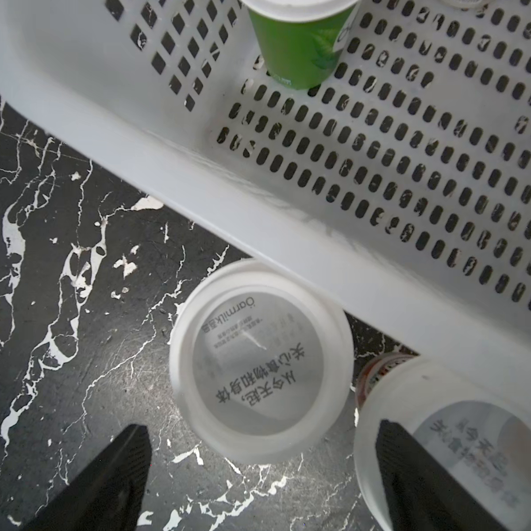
Sideways and up-down adjustment to point the claw at the white slotted basket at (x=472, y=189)?
118 millimetres to the right / 50 millimetres up.
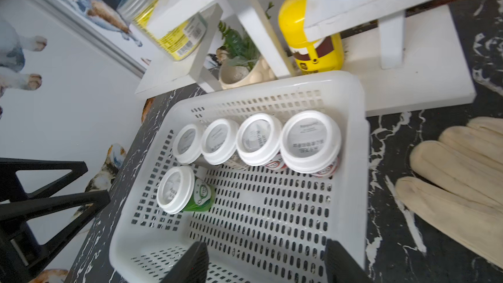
Sideways and up-down adjustment to point the claw at the yellow bottle?
74 millimetres to the right / 63 millimetres up.
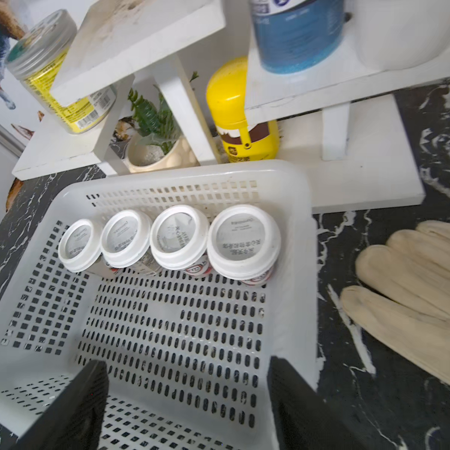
Sideways and up-down adjustment to point the claw at the yellow bottle?
74 millimetres to the right / 38 millimetres up.
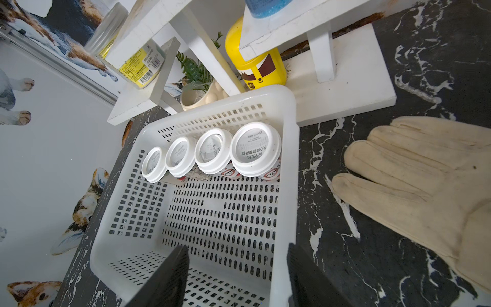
Sideways and up-down adjustment to point the claw at the yellow bottle?
40 millimetres to the right / 76 millimetres up.
